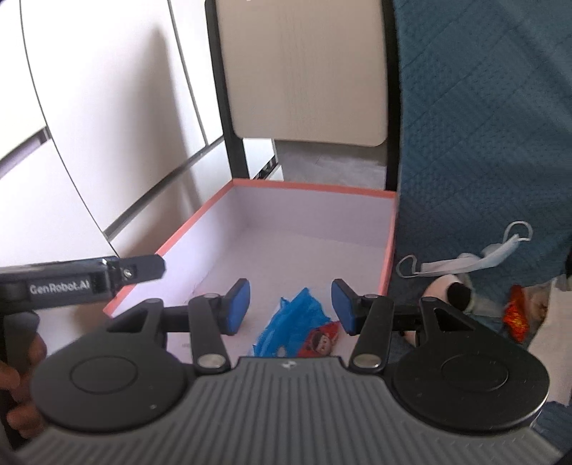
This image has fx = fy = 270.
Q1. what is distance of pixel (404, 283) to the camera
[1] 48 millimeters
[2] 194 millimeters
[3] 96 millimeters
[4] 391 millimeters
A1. 4

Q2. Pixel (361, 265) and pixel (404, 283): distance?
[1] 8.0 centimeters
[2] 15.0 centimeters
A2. 1

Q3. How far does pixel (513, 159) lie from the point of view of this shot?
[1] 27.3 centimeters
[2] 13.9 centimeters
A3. 1

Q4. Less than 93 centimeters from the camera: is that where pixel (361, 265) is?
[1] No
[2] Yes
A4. 2

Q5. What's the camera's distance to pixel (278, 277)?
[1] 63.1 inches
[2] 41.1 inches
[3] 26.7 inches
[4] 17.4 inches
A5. 4

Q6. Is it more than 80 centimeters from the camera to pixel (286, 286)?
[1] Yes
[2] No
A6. 2

